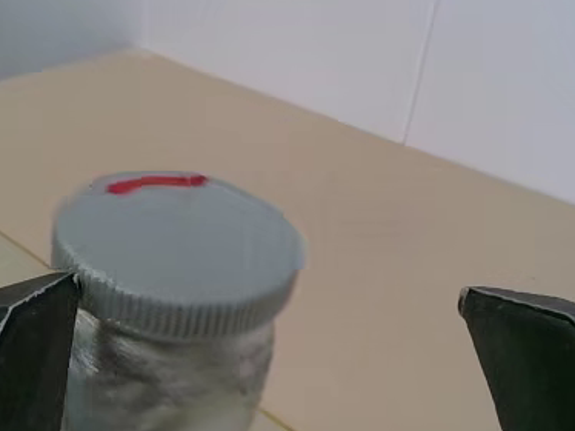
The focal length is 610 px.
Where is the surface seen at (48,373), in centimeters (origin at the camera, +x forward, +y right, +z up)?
(8.0, -3.3, -2.2)

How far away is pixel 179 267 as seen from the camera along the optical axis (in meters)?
0.10

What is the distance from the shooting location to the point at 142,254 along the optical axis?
3.93 inches

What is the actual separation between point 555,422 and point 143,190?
0.269 ft

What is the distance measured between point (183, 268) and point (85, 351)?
2.3cm

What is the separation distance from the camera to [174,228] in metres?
0.11

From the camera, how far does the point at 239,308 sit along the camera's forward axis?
9.4cm

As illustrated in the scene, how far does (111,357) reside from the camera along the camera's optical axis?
99mm

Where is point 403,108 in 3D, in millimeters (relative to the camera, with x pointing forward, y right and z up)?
(645, 119, 110)

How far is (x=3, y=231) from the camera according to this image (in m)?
0.42

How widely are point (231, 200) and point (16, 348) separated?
6.1cm

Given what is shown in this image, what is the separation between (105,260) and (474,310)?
60mm

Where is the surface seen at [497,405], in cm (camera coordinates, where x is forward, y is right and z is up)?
(9.4, 3.2, -2.9)

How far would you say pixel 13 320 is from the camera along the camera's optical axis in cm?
6.9

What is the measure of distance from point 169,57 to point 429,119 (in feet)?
1.18

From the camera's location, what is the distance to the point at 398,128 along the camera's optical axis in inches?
25.81

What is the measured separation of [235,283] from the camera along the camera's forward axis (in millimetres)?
97

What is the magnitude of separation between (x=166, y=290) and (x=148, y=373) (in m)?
0.02
